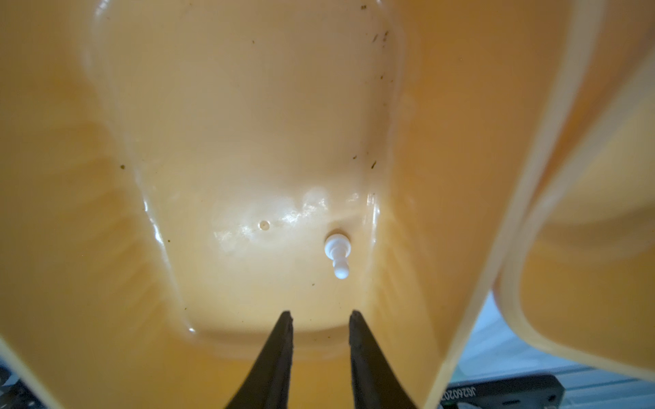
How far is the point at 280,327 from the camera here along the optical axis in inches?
3.21

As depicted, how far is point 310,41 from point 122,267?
14.6cm

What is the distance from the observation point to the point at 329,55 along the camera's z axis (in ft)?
0.333

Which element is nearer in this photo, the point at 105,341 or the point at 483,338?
the point at 105,341

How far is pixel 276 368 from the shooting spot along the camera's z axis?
6.5 centimetres

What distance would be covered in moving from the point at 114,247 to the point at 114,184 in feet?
0.102

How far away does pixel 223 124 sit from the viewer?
11.3 centimetres

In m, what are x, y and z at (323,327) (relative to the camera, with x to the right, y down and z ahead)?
(0.003, 0.094, 0.171)

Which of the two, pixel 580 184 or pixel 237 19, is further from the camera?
pixel 580 184

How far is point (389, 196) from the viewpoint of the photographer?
12.5 cm

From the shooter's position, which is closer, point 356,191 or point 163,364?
point 356,191

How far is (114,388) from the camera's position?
0.399 ft

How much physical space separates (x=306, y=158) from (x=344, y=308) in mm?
106

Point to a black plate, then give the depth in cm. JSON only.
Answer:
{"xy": [503, 389], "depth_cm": 20.6}

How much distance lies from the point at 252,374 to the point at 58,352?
0.100 metres

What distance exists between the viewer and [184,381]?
0.517 ft

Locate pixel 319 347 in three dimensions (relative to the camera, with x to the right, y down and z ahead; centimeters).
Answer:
(0.0, 10.9, 17.3)

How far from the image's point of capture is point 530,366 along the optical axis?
0.199 metres
